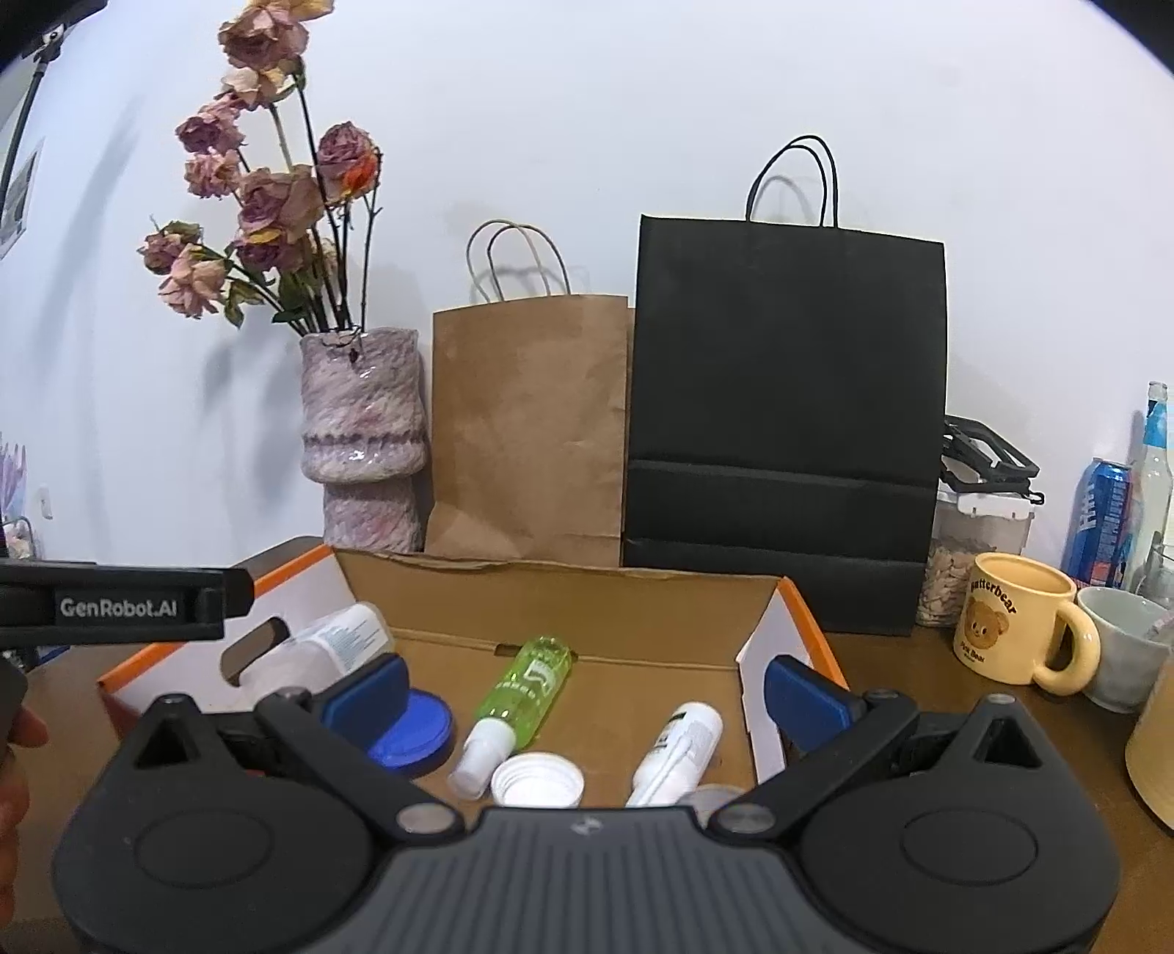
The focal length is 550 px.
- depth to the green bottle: 27 cm.
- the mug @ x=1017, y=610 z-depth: 30 cm.
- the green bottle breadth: 3 cm.
